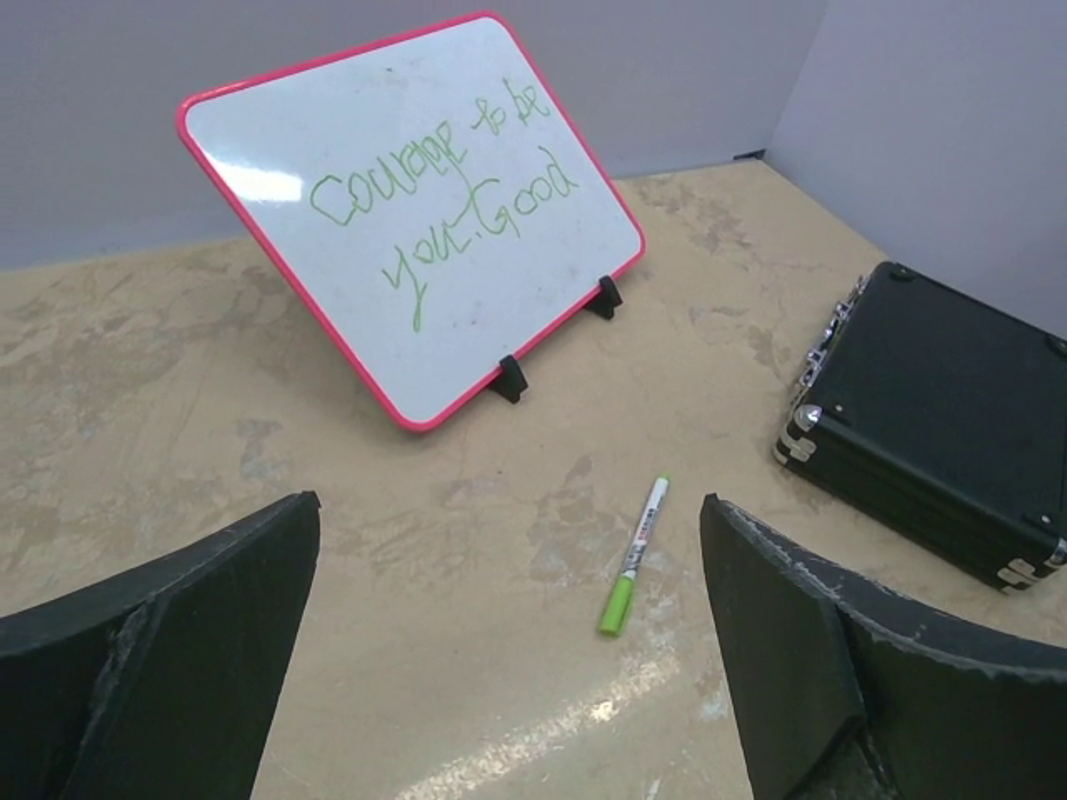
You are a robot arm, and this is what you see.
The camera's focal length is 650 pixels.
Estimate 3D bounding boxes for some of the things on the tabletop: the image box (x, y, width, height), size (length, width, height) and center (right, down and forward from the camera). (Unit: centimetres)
1. black plastic stand: [488, 355, 40, 48]; [2.8, 1.4, 3.3]; [-1.9, -1.4, 53.0] cm

